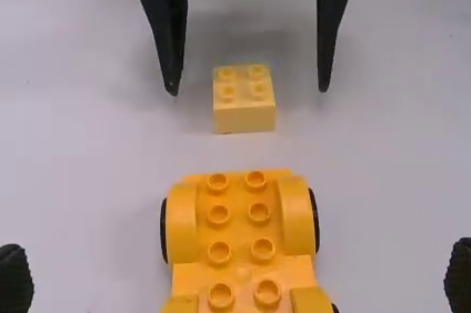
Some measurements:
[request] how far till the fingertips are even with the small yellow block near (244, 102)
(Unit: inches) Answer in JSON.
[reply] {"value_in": 5.2}
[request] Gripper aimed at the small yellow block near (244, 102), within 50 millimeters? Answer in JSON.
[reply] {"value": true}
